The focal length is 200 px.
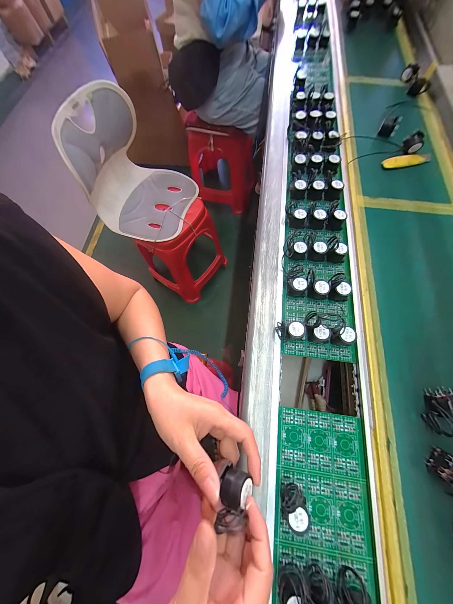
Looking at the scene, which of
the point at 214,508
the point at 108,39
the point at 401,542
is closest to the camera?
the point at 214,508

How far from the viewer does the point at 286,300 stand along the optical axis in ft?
1.057

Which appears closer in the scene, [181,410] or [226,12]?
[181,410]

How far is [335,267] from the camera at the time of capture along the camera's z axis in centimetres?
33.5

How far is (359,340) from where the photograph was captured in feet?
0.953

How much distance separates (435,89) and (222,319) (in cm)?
98.1

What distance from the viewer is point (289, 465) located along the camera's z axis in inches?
9.91

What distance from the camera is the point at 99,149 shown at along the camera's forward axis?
2.206ft

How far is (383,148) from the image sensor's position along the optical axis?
387 mm

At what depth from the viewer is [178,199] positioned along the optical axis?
85.3 cm

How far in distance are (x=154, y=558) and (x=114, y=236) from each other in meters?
1.027

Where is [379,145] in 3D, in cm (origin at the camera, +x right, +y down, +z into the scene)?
(29.6, -30.5, 39.2)

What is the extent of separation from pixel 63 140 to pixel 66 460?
714 mm

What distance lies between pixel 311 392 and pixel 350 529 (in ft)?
0.518

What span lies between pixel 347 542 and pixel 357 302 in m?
0.288

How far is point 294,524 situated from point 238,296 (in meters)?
0.943

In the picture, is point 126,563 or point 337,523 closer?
point 337,523

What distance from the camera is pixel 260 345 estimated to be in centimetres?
29.1

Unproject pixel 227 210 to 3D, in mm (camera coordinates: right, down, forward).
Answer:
(4, -617, 1356)

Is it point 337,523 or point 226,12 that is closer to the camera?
point 337,523

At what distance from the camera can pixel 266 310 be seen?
30.7 centimetres

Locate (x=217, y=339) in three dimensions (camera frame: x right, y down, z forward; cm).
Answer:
(-4.5, 19.6, 105.9)

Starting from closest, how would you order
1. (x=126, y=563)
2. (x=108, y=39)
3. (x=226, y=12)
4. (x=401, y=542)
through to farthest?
(x=401, y=542) → (x=126, y=563) → (x=226, y=12) → (x=108, y=39)
